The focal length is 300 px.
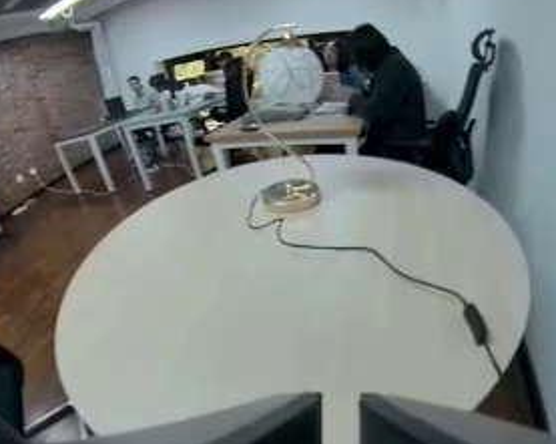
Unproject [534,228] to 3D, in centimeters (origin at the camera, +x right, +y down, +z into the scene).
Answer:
(92.6, 0.2, 86.5)

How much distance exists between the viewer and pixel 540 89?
0.809 m

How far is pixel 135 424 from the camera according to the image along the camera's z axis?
0.320 meters

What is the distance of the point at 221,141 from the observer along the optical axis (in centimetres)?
148.3

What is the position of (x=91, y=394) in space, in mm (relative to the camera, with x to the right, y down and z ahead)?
(-270, 229, 367)

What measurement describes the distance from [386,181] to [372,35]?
104.7 centimetres

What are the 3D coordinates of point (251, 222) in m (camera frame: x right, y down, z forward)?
(-0.059, 0.000, 0.698)

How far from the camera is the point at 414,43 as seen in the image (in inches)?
121.34

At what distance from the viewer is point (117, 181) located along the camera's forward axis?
3.754 metres

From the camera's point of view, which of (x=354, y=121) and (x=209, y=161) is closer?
(x=354, y=121)

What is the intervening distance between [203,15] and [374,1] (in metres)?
2.221

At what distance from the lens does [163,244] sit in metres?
0.686

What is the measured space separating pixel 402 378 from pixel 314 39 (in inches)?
159.67

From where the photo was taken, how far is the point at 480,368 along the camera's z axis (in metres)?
0.282

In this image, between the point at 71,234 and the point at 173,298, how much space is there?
112.62 inches

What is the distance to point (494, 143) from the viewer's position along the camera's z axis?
1336 millimetres

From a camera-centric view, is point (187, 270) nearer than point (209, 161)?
Yes

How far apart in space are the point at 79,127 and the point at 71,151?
0.509 metres

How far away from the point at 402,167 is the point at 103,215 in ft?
9.631

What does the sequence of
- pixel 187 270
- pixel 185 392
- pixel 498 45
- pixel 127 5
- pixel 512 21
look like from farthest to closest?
1. pixel 127 5
2. pixel 498 45
3. pixel 512 21
4. pixel 187 270
5. pixel 185 392

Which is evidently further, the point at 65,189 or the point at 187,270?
the point at 65,189

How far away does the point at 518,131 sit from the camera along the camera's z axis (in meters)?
1.020

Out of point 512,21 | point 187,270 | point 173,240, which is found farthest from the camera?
point 512,21
